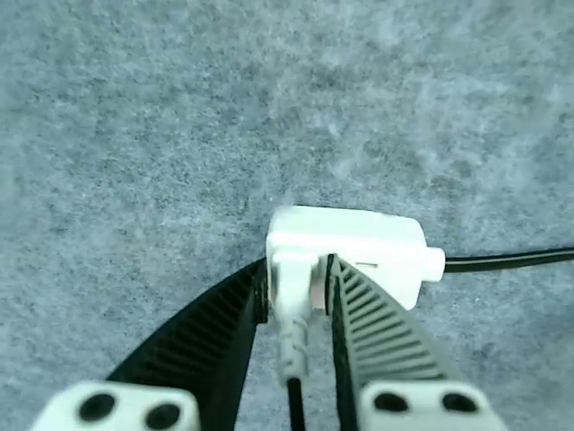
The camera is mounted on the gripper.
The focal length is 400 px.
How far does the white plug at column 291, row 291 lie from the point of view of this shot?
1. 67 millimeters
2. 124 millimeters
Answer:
2
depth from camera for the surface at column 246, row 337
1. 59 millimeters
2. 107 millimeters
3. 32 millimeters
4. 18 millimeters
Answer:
2
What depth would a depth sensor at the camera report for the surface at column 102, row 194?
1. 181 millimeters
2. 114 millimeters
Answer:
2
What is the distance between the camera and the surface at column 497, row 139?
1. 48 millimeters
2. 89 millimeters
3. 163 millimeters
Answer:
2
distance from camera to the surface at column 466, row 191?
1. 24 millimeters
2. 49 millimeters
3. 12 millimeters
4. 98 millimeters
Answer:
4
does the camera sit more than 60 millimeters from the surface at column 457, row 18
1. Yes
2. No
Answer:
1
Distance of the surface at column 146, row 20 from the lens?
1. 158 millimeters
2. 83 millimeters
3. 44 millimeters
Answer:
2
